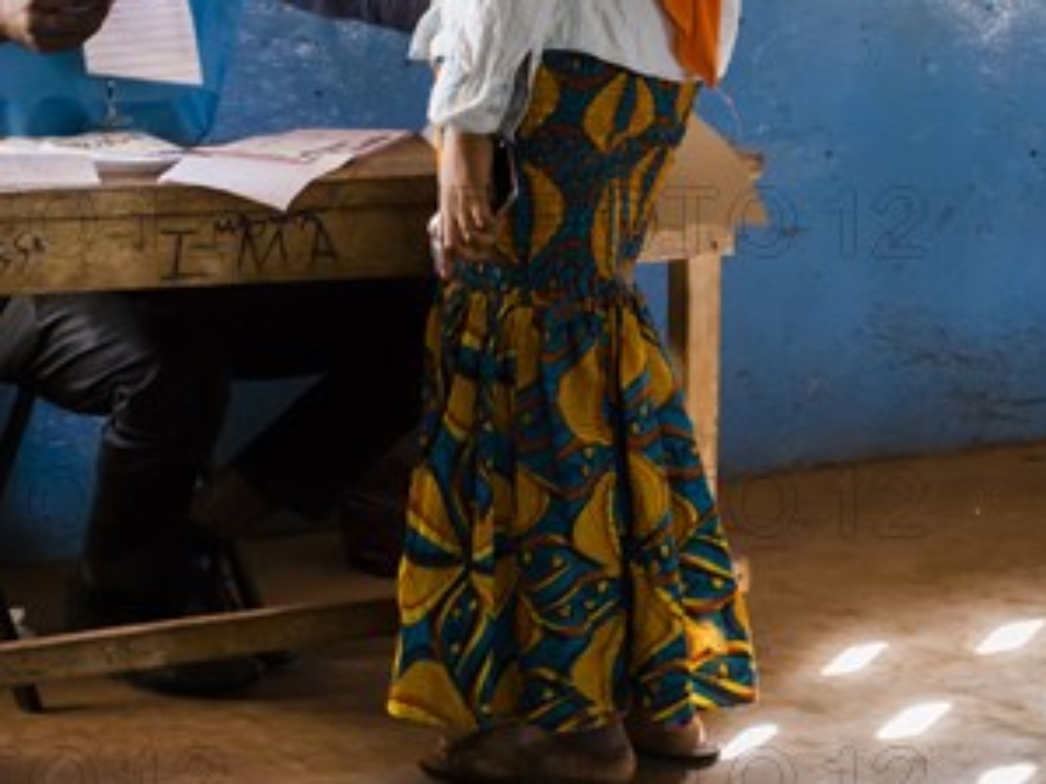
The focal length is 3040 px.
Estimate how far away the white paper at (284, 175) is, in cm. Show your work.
Opposite edges: (159, 178), (411, 139)
Physical span: about 34.0 cm
Span in the image = sqrt((411 - 159)^2 + (178 - 139)^2) = 255 px
Depth = focal length * physical span / span in the image = 3040 * 34.0 / 255 = 405.3 cm
